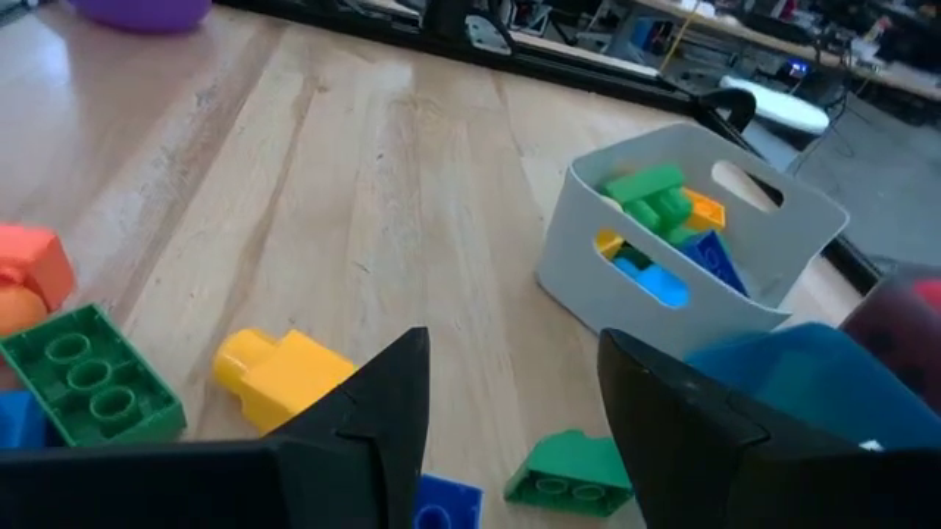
If a person described the orange brick at [34, 262] as being to the left of the yellow brick at [283, 373] here, did they make an error? -> no
Assuming x increases rightward, does the yellow brick at [283, 373] have a smaller x-coordinate than the image's centre pixel? -> yes
A speaker who always confuses left and right asks for 'the right one' of the orange brick at [34, 262] and the blue brick at [449, 498] in this picture. Which do they actually want, the orange brick at [34, 262] or the blue brick at [449, 498]? -> the orange brick
From the camera's viewpoint, would 'go right of the green brick at [109, 403]' be a good hint for finding the blue brick at [449, 498]? -> yes
